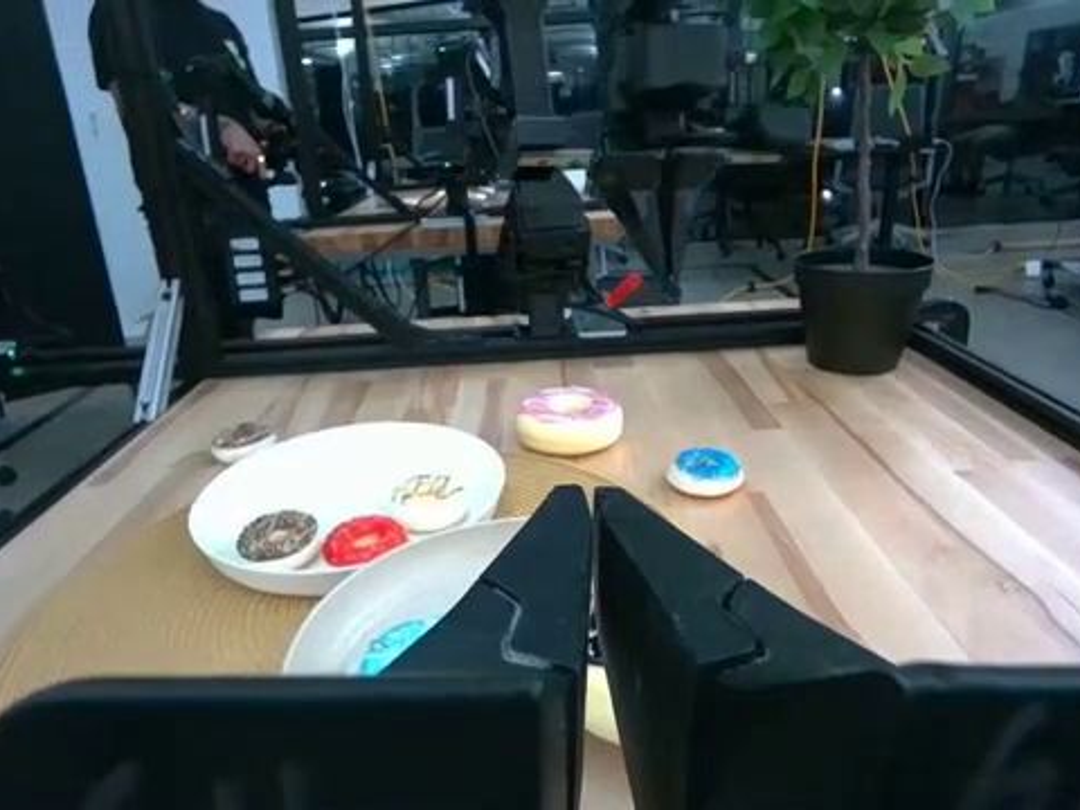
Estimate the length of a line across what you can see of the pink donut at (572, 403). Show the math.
Actual size ≈ 7.1 cm
Opposite edges: (523, 403), (615, 403)
Apparent size = 615 - 523 = 92 px
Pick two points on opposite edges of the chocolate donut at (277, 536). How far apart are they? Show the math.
Actual size ≈ 4.5 cm
Opposite edges: (239, 536), (313, 536)
Apparent size = 313 - 239 = 74 px
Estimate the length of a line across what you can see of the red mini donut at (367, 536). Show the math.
Actual size ≈ 4.4 cm
Opposite edges: (324, 558), (397, 522)
Apparent size = √((397 - 324)² + (558 - 522)²) = 81 px
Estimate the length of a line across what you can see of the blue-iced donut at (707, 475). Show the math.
Actual size ≈ 4.9 cm
Opposite edges: (667, 472), (743, 472)
Apparent size = 743 - 667 = 76 px
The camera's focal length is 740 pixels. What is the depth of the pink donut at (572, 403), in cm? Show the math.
Distance from the camera = focal length × actual size / apparent size = 740 × 7.1 / 92 = 57.1 cm
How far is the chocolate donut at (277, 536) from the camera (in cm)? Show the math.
Distance from the camera = focal length × actual size / apparent size = 740 × 4.5 / 74 = 45.0 cm
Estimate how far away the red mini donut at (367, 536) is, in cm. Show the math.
Distance from the camera = focal length × actual size / apparent size = 740 × 4.4 / 81 = 40.2 cm
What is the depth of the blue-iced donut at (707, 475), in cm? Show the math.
Distance from the camera = focal length × actual size / apparent size = 740 × 4.9 / 76 = 47.7 cm
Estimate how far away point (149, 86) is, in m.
0.666
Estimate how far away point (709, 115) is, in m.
0.440
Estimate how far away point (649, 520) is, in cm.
9.1
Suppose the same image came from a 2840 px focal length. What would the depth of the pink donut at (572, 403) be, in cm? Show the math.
Distance from the camera = focal length × actual size / apparent size = 2840 × 7.1 / 92 = 219.2 cm
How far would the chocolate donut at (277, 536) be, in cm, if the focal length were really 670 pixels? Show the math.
Distance from the camera = focal length × actual size / apparent size = 670 × 4.5 / 74 = 40.7 cm
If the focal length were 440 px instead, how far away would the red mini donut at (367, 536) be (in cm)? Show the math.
Distance from the camera = focal length × actual size / apparent size = 440 × 4.4 / 81 = 23.9 cm
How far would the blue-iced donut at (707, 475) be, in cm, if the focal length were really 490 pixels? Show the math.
Distance from the camera = focal length × actual size / apparent size = 490 × 4.9 / 76 = 31.6 cm
